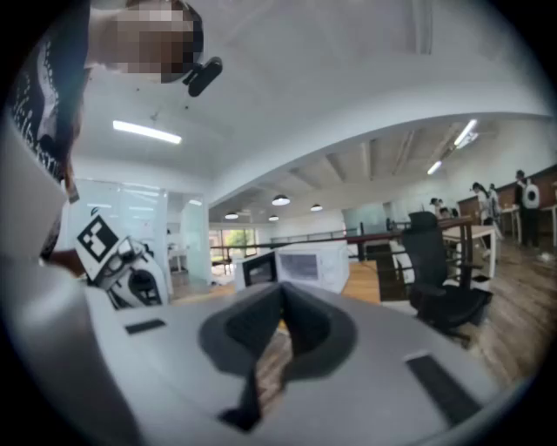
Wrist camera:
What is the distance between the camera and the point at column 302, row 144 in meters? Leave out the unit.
1.70
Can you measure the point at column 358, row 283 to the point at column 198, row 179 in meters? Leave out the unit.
3.93
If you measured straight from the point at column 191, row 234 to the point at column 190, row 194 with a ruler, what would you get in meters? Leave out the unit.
1.14
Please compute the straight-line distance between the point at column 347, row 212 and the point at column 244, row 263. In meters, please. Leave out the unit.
6.28
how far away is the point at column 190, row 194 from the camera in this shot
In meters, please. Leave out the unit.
3.20
